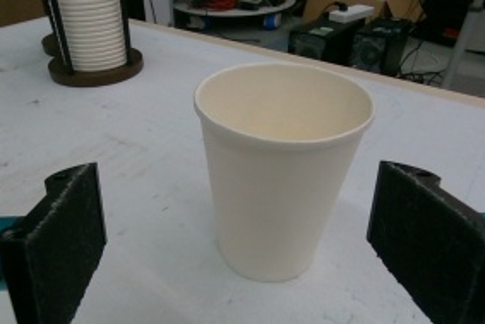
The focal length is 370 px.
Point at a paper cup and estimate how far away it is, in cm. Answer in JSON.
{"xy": [281, 167], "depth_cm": 14.0}
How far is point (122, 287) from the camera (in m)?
0.194
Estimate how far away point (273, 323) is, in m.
0.175
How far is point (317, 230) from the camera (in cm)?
17.6
